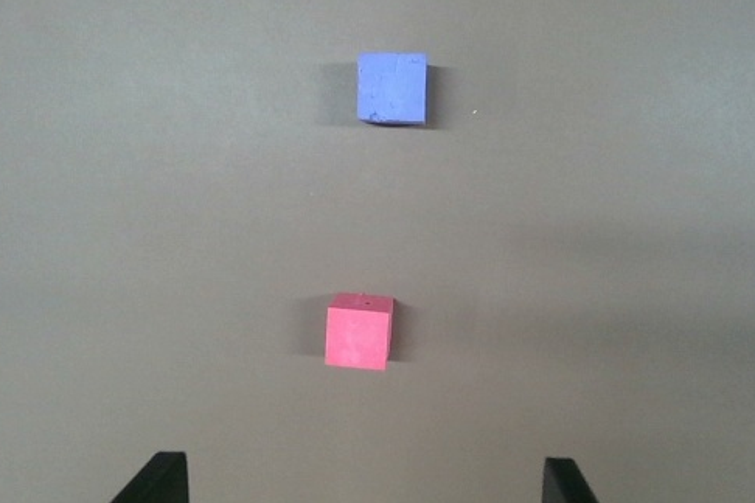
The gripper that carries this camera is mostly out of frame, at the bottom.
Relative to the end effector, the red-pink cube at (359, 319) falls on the left.
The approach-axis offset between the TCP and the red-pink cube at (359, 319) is 416 mm.
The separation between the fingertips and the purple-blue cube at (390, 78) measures 439 mm.
